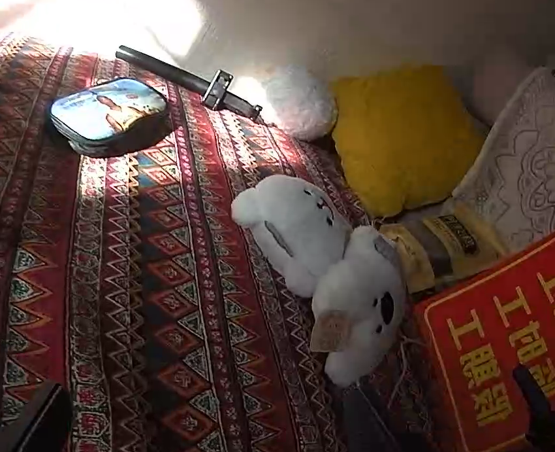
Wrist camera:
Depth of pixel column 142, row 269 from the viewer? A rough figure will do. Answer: about 359 mm
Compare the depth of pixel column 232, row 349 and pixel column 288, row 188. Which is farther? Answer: pixel column 288, row 188
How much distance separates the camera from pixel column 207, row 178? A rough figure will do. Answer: about 529 mm
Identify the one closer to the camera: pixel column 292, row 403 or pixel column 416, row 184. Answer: pixel column 292, row 403
